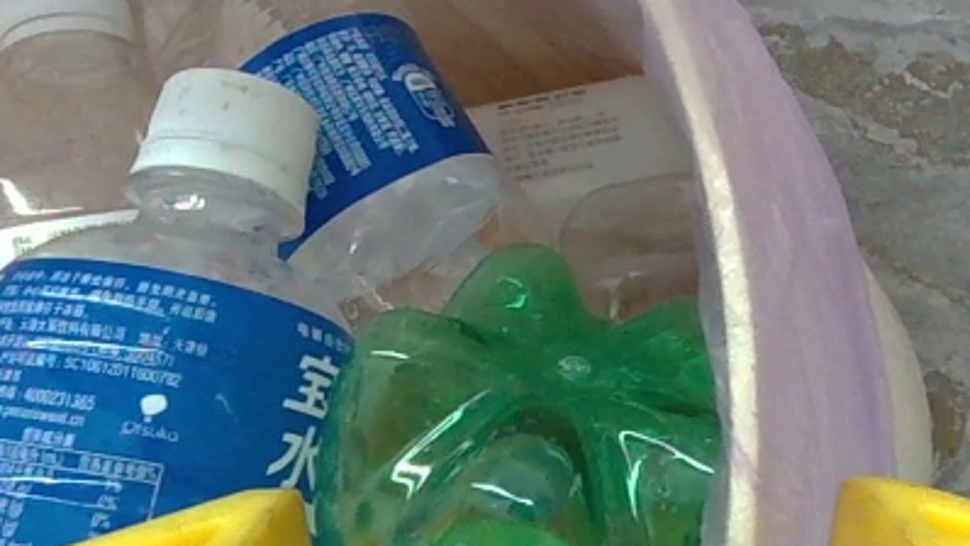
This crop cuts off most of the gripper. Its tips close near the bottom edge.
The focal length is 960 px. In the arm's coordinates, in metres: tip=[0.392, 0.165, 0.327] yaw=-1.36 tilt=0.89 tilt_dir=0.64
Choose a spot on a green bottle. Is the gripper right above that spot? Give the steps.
Green bottle: at (510, 486)
Where the gripper would land: (652, 525)
Gap right in the picture ≈ -0.012 m
Gap up in the picture ≈ 0.005 m
Picture right, in the arm's axes = (cos(yaw), sin(yaw)) = (cos(-1.36), sin(-1.36)) = (0.209, -0.978)
Picture up, in the arm's axes = (-sin(yaw), cos(yaw)) = (0.978, 0.209)
Move = gap right * picture right + gap up * picture up = -0.012 * (0.209, -0.978) + 0.005 * (0.978, 0.209) = (0.002, 0.013) m
New position = tip + move = (0.392, 0.165) + (0.002, 0.013) = (0.394, 0.178) m
Length of the move = sqrt(0.002^2 + 0.013^2) = 0.013 m
Lined up (within 0.02 m)? 0.013 < 0.02, so yes
